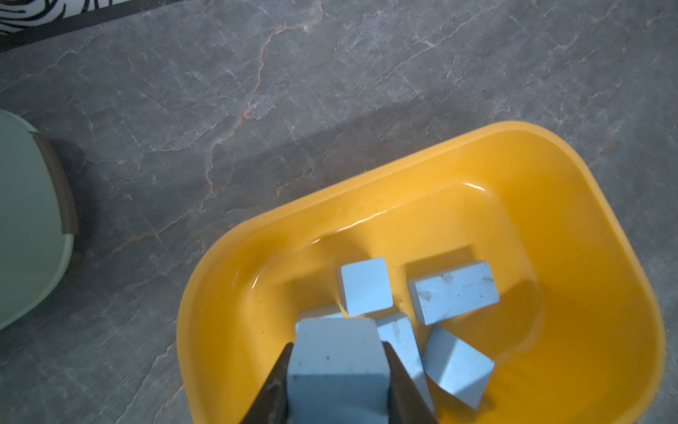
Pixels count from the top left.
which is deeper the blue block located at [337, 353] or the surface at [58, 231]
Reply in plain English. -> Probably the surface at [58, 231].
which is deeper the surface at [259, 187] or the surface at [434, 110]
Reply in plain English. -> Probably the surface at [434, 110].
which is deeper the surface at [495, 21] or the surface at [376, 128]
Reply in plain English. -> Probably the surface at [495, 21].
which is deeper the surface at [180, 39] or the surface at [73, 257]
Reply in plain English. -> Probably the surface at [180, 39].
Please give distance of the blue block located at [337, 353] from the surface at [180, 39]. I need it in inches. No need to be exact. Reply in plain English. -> That's roughly 10 inches.
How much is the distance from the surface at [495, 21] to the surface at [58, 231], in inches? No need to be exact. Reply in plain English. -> I get 16 inches.
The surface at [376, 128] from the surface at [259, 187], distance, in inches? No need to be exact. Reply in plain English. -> I get 4 inches.
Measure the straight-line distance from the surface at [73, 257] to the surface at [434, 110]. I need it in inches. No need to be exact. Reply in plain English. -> It comes to 12 inches.
